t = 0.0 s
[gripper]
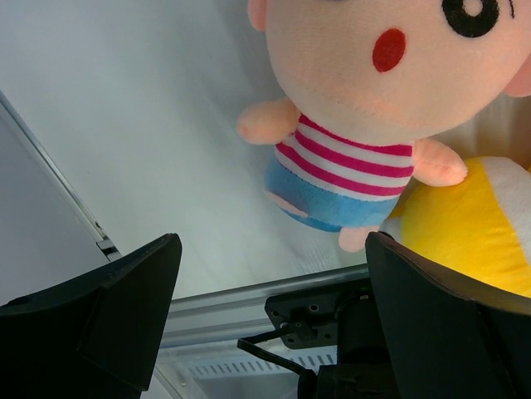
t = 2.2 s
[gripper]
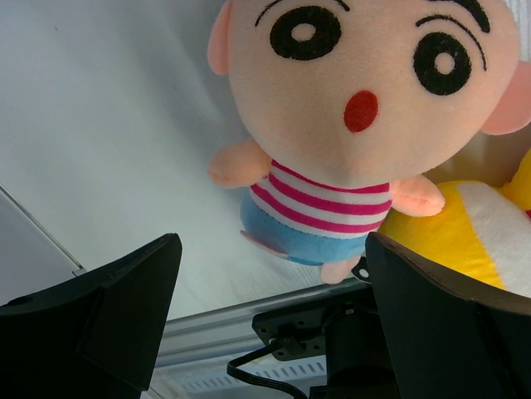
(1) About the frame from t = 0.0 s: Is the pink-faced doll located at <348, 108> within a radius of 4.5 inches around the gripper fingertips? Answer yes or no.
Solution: Yes
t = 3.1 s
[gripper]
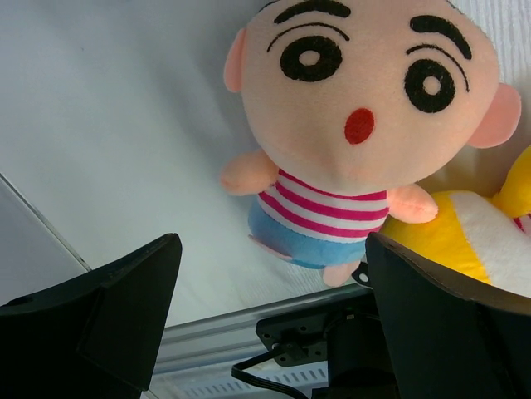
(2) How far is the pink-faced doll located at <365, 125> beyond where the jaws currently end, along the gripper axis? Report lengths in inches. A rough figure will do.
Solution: 1 inch
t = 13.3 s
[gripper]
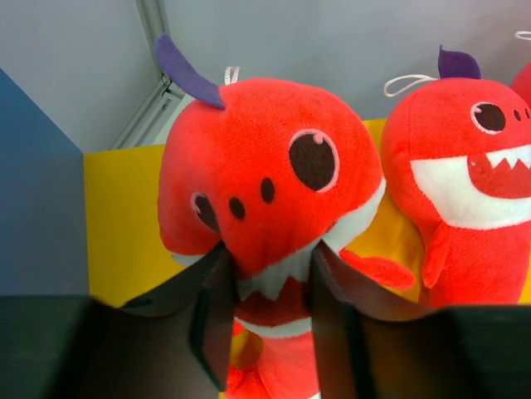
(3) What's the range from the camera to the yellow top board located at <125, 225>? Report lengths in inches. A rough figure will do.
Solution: 10 inches
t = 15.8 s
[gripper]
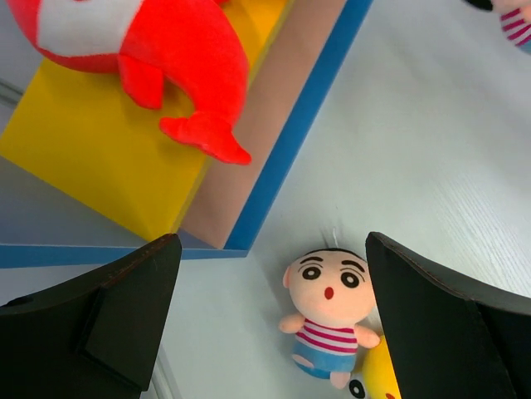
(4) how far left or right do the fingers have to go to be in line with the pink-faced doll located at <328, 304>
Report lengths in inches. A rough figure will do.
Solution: 3 inches right
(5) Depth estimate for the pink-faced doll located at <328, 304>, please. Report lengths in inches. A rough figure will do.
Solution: 16 inches
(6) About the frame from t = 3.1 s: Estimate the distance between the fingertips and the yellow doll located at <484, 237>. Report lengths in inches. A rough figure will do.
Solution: 5 inches
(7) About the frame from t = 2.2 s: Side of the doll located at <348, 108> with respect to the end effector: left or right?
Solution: Right
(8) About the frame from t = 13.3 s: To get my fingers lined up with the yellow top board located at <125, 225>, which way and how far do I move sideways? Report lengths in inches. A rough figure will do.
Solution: 4 inches left
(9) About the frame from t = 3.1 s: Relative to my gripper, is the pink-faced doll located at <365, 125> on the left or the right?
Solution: Right
